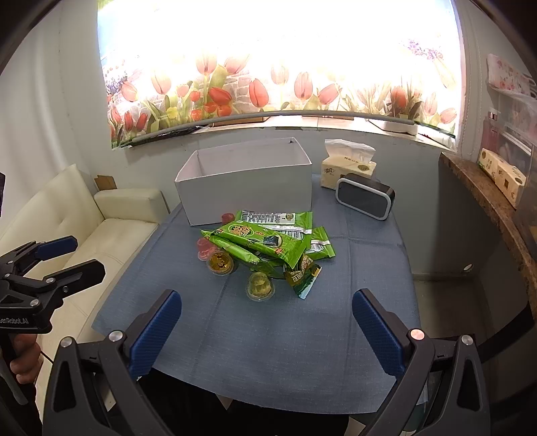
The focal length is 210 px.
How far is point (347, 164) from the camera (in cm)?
47.0
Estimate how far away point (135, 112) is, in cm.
62.1
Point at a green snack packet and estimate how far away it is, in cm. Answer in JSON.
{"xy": [254, 236], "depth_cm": 32.7}
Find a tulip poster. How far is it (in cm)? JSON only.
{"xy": [258, 55], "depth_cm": 45.5}
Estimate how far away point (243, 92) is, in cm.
55.1
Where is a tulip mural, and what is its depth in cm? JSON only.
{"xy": [191, 87], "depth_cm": 54.8}
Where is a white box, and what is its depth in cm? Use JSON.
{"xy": [263, 174], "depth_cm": 39.7}
